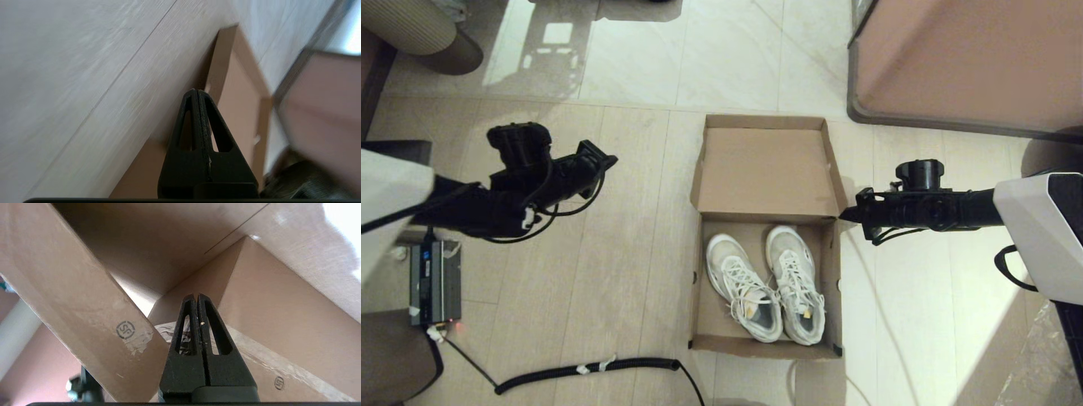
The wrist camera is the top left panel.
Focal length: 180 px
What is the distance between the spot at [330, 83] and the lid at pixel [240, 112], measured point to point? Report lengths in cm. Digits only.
33.3
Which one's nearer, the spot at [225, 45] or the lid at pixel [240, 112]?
spot at [225, 45]
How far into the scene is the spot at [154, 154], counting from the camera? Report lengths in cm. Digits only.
29.0
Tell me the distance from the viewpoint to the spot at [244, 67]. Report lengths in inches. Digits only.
15.7
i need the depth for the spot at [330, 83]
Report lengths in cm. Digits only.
53.3
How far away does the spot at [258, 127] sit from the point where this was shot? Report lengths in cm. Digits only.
50.3
